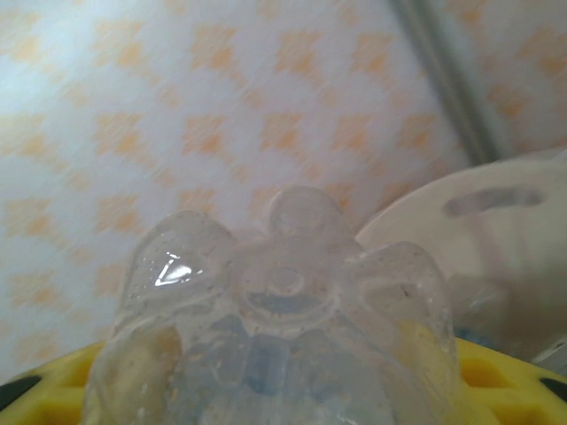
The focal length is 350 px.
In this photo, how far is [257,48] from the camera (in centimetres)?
38.6

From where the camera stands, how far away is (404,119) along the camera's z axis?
1.517ft

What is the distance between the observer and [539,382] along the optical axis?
0.062 metres

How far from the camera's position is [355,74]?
0.425 meters

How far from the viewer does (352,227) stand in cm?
50.6

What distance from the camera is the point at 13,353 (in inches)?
17.62

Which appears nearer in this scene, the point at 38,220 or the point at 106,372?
the point at 106,372

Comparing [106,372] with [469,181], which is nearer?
[106,372]

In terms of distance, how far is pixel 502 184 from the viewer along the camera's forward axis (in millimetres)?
324

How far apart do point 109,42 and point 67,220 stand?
0.673 feet

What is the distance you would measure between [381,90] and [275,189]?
185mm

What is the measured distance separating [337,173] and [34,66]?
357 mm

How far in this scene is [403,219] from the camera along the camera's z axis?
0.374 meters

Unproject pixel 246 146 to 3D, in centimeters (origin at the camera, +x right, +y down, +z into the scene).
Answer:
(-4.9, -7.7, 42.5)

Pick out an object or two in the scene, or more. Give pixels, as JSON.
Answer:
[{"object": "clear blue-capped bottle", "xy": [283, 319]}]

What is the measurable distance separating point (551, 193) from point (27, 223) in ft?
1.767

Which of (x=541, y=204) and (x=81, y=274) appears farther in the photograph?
(x=81, y=274)

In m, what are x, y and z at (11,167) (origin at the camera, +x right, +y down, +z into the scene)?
(-0.297, -0.045, 0.370)
